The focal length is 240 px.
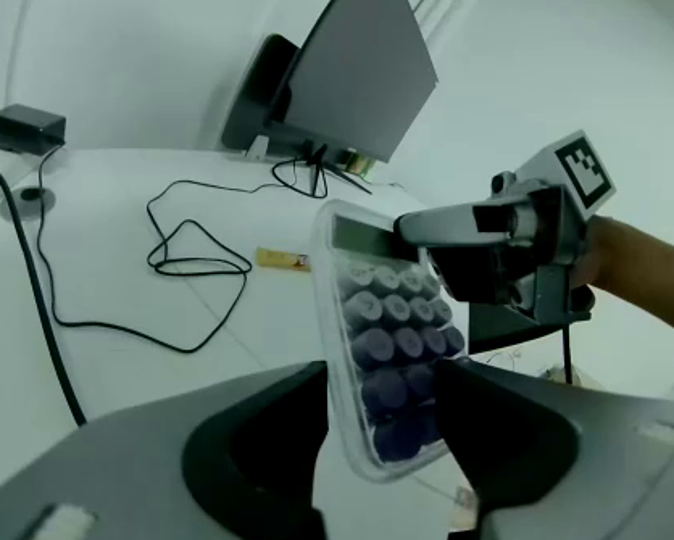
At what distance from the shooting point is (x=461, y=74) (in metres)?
0.896

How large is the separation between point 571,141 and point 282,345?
12.16 inches

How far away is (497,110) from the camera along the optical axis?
89.0cm

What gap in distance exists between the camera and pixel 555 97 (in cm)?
72.1

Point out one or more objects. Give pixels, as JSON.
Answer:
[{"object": "calculator", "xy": [386, 332]}]

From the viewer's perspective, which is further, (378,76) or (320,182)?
(320,182)

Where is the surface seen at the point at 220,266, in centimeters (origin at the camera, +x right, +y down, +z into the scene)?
(-12.5, -0.2, 25.7)

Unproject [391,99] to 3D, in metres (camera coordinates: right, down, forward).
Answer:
(0.133, -0.475, 0.568)

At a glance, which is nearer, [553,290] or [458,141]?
[553,290]

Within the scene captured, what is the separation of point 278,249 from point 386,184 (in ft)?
2.934

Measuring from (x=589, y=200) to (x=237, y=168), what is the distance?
1.763ft

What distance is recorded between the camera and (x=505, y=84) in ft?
2.682

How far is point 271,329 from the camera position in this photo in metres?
0.231

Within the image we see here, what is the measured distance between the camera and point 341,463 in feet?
0.541

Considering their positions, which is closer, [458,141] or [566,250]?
[566,250]

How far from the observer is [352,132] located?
56.7 centimetres

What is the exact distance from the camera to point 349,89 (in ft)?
1.422
